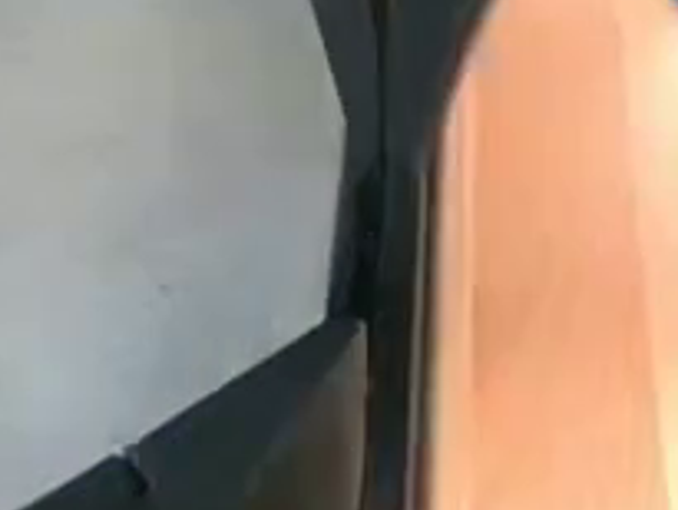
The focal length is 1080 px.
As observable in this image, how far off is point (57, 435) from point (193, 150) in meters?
0.396

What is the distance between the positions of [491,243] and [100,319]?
1.057m

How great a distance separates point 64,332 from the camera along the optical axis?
127.5 centimetres

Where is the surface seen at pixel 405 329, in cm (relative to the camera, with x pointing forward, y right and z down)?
(25.6, 1.7, 1.7)

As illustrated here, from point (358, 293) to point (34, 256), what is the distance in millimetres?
1141

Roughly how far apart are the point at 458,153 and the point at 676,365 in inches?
3.26

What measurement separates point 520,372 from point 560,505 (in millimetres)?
32

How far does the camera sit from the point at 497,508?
0.746ft

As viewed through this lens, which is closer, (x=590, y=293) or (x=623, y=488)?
(x=623, y=488)

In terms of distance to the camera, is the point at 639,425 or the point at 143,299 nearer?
the point at 639,425

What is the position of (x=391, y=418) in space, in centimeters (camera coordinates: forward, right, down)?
(24.3, 1.3, 3.6)

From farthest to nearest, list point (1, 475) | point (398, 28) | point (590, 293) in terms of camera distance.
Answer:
point (1, 475) → point (590, 293) → point (398, 28)

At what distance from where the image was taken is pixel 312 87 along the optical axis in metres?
1.443

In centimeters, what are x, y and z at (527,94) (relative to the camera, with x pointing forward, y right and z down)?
(29.2, 5.3, -4.5)

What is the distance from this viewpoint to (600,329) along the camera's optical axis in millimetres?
247

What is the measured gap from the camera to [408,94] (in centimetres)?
17.4

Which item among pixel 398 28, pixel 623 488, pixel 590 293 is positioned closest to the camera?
pixel 398 28

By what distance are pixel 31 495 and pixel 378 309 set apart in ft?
3.240

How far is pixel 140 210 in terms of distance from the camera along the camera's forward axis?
1.362m

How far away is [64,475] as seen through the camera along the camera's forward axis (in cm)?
117.2

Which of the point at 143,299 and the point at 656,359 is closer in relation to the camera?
the point at 656,359

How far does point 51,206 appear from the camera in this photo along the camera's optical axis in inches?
54.56

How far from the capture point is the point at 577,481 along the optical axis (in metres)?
0.227
